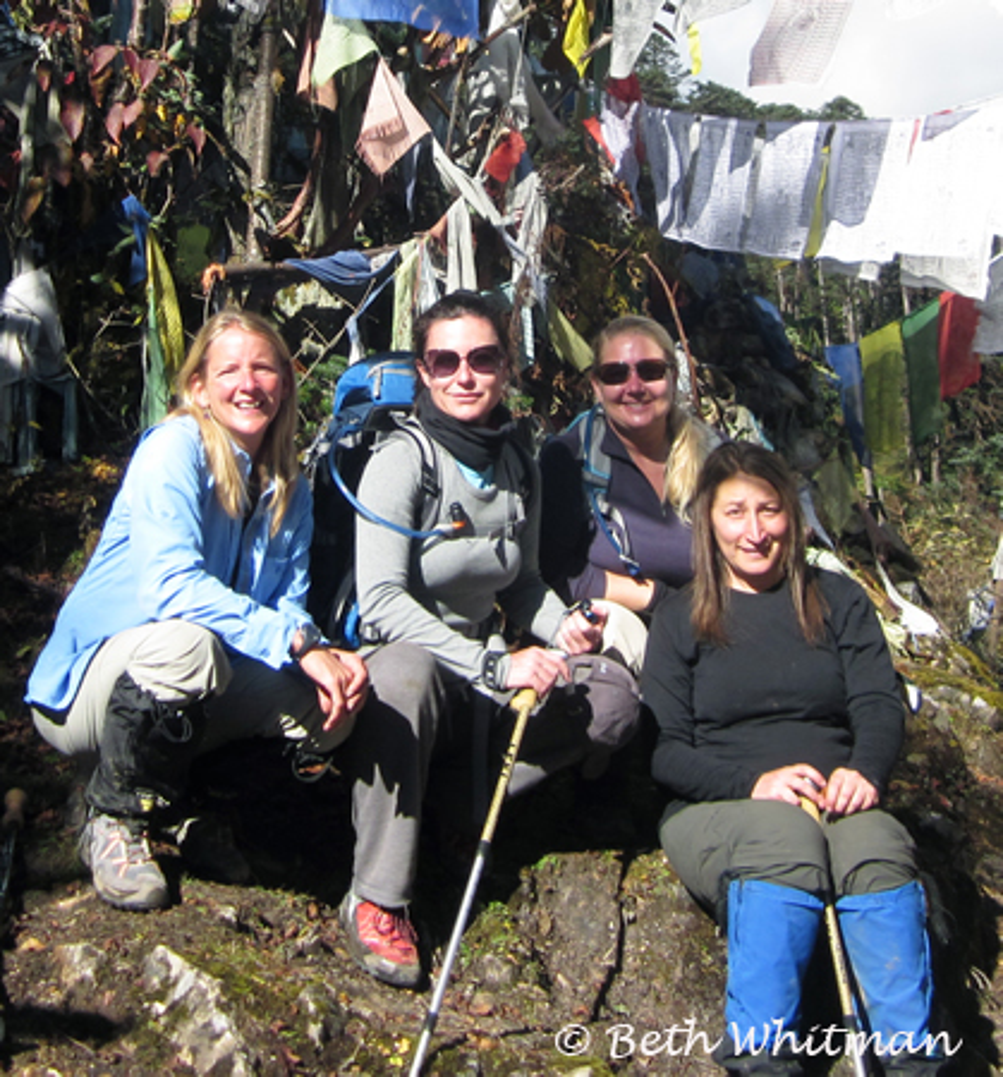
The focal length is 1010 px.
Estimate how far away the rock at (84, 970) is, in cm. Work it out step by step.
Edge pixels: (56, 957), (106, 957)
True size: about 12.6 cm
Size in the image = 106 - 56 = 50 px
Distance from the camera = focal length * true size / size in the image = 1010 * 12.6 / 50 = 254.5 cm
